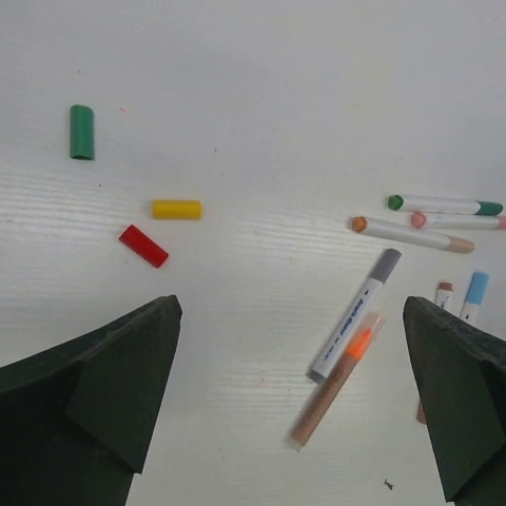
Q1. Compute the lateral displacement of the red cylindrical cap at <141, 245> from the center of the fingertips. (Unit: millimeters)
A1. left: 97

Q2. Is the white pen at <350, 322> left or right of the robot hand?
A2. right

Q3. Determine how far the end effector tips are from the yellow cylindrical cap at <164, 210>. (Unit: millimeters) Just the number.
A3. 148

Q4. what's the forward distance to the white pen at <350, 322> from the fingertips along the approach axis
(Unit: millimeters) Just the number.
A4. 81

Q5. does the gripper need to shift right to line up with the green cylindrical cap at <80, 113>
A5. no

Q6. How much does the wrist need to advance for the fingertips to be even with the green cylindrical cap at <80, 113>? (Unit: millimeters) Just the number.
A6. 138

